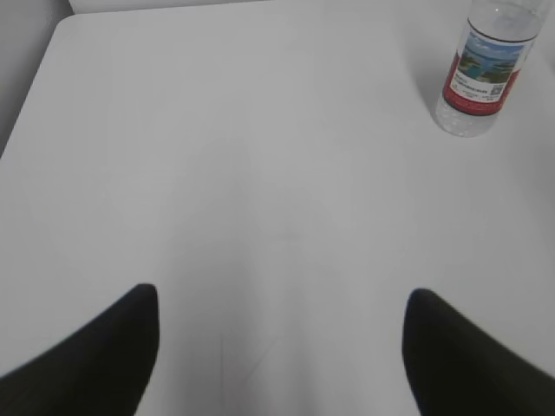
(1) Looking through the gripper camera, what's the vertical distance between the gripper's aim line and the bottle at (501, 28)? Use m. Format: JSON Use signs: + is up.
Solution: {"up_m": 0.073}
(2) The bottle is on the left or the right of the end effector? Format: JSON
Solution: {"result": "right"}
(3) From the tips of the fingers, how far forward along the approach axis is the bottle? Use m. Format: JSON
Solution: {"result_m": 0.287}
